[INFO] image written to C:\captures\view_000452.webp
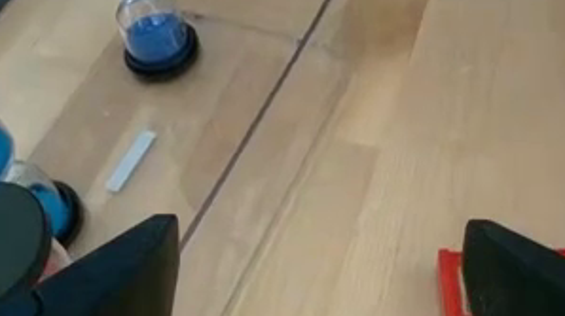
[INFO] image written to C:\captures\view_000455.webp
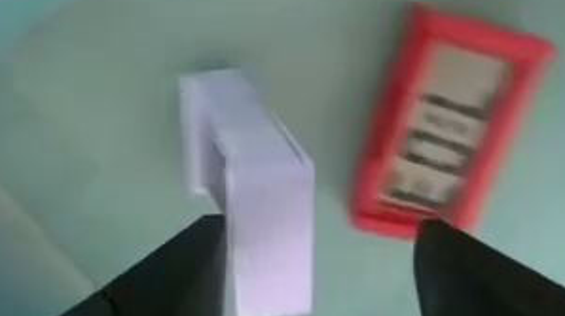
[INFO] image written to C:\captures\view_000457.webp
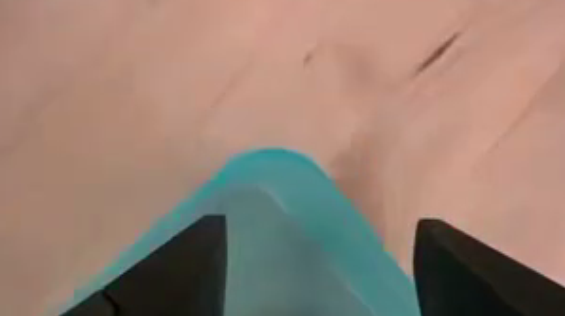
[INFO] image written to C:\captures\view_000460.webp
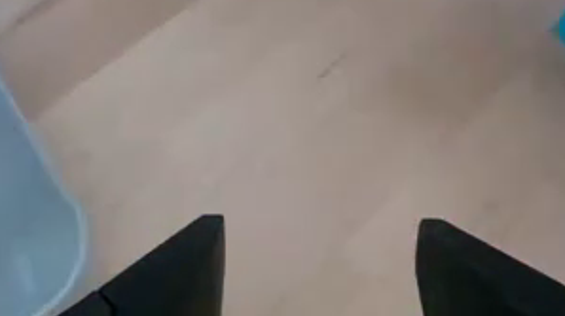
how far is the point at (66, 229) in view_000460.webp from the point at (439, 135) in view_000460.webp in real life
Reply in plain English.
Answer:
Roughly 17.8 cm.
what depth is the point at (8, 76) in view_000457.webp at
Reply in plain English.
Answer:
Approximately 21.6 cm.
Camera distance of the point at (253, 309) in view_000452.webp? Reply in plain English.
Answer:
I'd estimate 27.7 cm.
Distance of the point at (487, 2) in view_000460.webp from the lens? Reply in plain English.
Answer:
Its depth is about 33.3 cm.
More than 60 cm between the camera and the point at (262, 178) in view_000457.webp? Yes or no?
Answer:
No
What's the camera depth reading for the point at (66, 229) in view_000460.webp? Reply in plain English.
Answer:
Around 26.3 cm.
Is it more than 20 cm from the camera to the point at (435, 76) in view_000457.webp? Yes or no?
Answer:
Yes
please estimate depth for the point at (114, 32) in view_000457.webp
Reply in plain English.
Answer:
22.4 cm.
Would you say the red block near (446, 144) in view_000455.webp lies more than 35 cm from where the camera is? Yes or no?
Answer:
No
